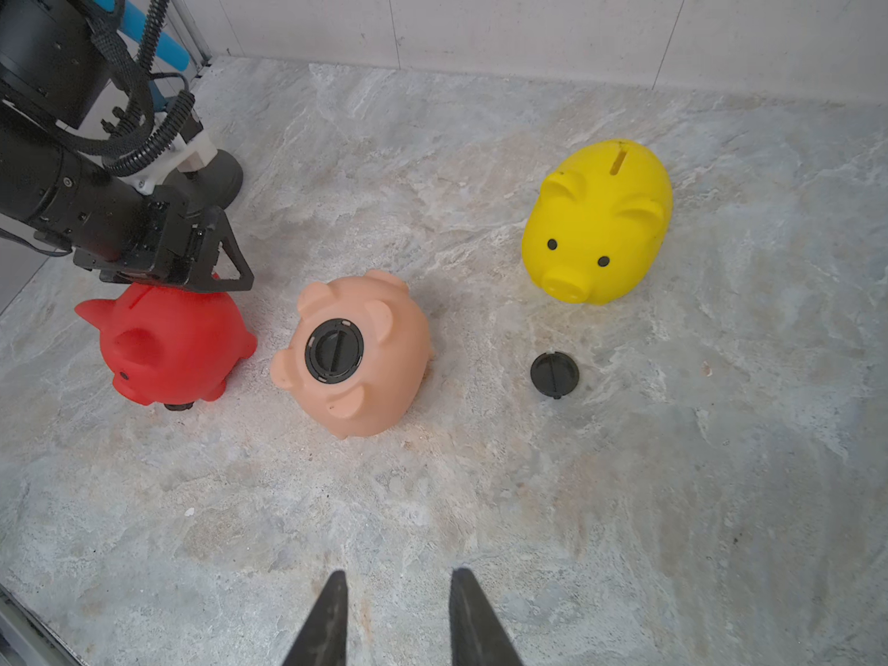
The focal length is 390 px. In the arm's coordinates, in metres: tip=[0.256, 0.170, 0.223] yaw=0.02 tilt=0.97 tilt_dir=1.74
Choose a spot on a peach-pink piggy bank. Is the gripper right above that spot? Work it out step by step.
Peach-pink piggy bank: pixel (353, 363)
Spot straight below the gripper: (461, 587)
Offset right in the image ~ -0.059 m
Offset up in the image ~ 0.124 m
Image right, in the arm's axes = (cos(yaw), sin(yaw)) = (cos(0.02), sin(0.02)) = (1.000, 0.020)
Image up, in the arm's axes = (-sin(yaw), cos(yaw)) = (-0.020, 1.000)
Move = offset right * image right + offset up * image up = -0.059 * (1.000, 0.020) + 0.124 * (-0.020, 1.000) = (-0.061, 0.123) m
Target = tip + move = (0.256, 0.170) + (-0.061, 0.123) = (0.195, 0.293) m
Distance to move = sqrt((-0.061)**2 + 0.123**2) = 0.137 m
Lined up (within 0.02 m)? 0.137 >= 0.02, so no
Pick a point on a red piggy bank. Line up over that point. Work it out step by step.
Red piggy bank: pixel (172, 341)
Spot straight below the gripper: (461, 587)
Offset right in the image ~ -0.213 m
Offset up in the image ~ 0.159 m
Image right, in the arm's axes = (cos(yaw), sin(yaw)) = (cos(0.02), sin(0.02)) = (1.000, 0.020)
Image up, in the arm's axes = (-sin(yaw), cos(yaw)) = (-0.020, 1.000)
Move = offset right * image right + offset up * image up = -0.213 * (1.000, 0.020) + 0.159 * (-0.020, 1.000) = (-0.216, 0.155) m
Target = tip + move = (0.256, 0.170) + (-0.216, 0.155) = (0.040, 0.325) m
Distance to move = sqrt((-0.216)**2 + 0.155**2) = 0.266 m
Lined up before the move (within 0.02 m)? 0.266 >= 0.02, so no
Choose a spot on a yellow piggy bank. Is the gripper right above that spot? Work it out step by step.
Yellow piggy bank: pixel (602, 214)
Spot straight below the gripper: (461, 587)
Offset right in the image ~ 0.116 m
Offset up in the image ~ 0.211 m
Image right, in the arm's axes = (cos(yaw), sin(yaw)) = (cos(0.02), sin(0.02)) = (1.000, 0.020)
Image up, in the arm's axes = (-sin(yaw), cos(yaw)) = (-0.020, 1.000)
Move = offset right * image right + offset up * image up = 0.116 * (1.000, 0.020) + 0.211 * (-0.020, 1.000) = (0.112, 0.213) m
Target = tip + move = (0.256, 0.170) + (0.112, 0.213) = (0.368, 0.383) m
Distance to move = sqrt(0.112**2 + 0.213**2) = 0.241 m
Lined up (within 0.02 m)? 0.241 >= 0.02, so no
